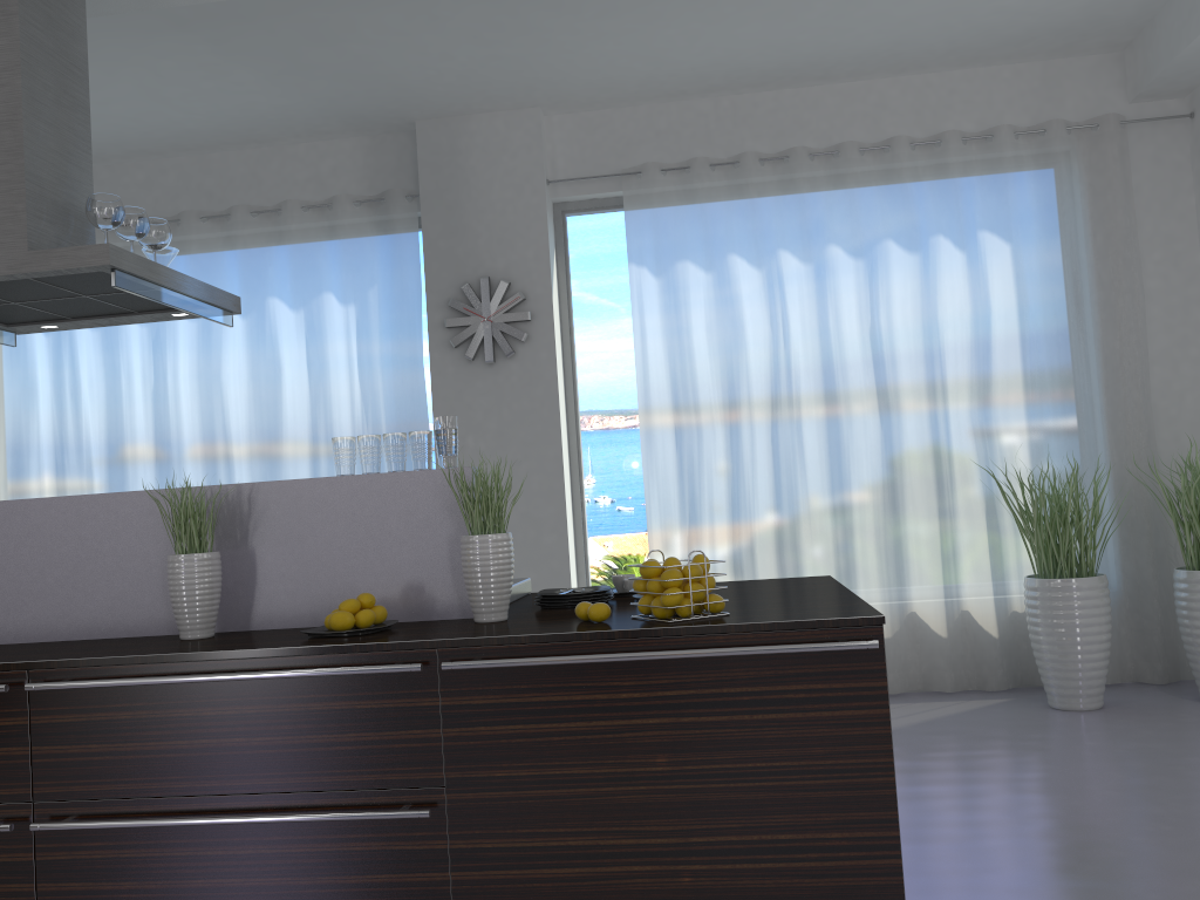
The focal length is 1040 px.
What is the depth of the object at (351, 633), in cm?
288.3
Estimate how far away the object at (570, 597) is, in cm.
326.0
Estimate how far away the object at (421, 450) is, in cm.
315.2
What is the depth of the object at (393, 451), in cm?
316.2
